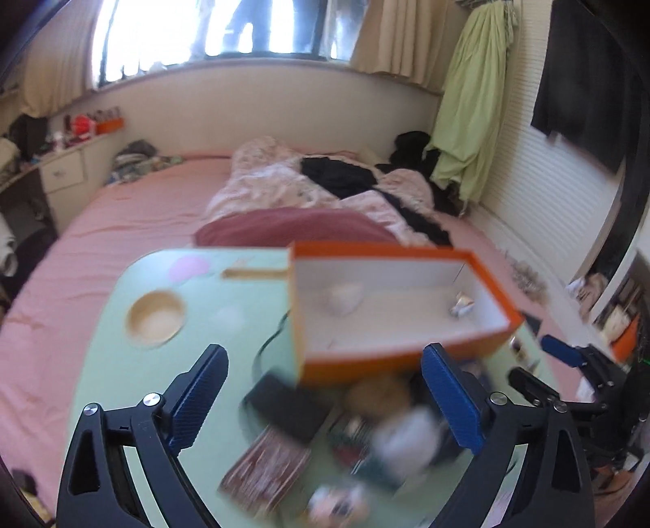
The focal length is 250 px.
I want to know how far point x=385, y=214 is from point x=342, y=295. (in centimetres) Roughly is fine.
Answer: 45 cm
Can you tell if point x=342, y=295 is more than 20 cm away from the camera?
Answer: yes
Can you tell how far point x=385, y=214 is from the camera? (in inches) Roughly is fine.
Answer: 25 in
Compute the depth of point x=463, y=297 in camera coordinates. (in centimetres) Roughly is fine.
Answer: 28 cm
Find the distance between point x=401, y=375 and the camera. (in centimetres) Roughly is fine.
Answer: 19 cm
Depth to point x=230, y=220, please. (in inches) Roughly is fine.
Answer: 15 in
